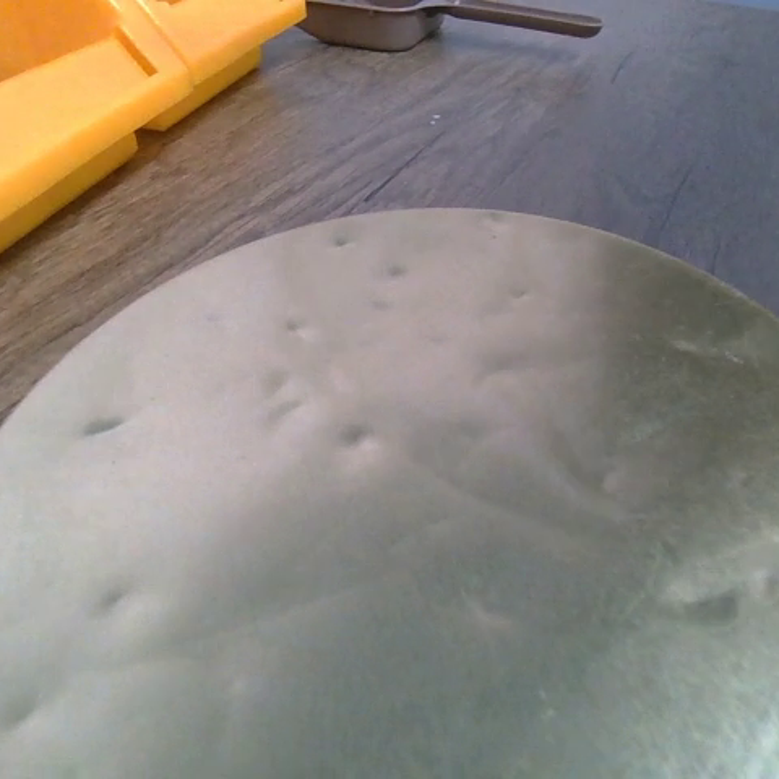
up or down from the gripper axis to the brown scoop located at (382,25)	Up.
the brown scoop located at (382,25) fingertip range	35.2 centimeters.
